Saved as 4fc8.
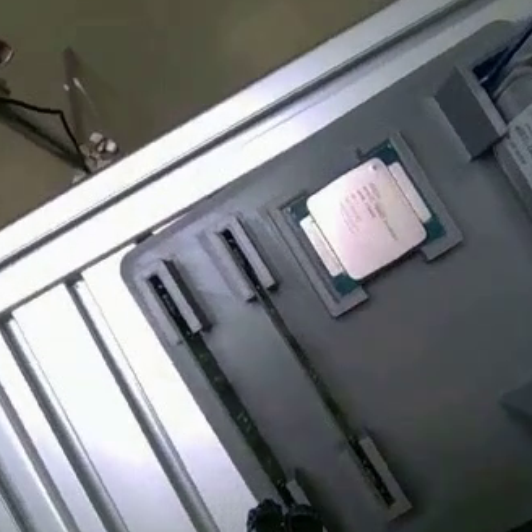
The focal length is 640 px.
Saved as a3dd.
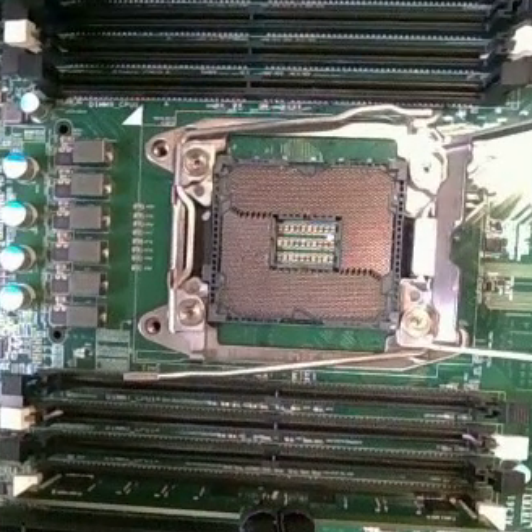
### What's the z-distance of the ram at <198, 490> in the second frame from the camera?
20.1 centimetres.

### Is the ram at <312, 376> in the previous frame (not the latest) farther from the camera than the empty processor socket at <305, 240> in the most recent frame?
Yes.

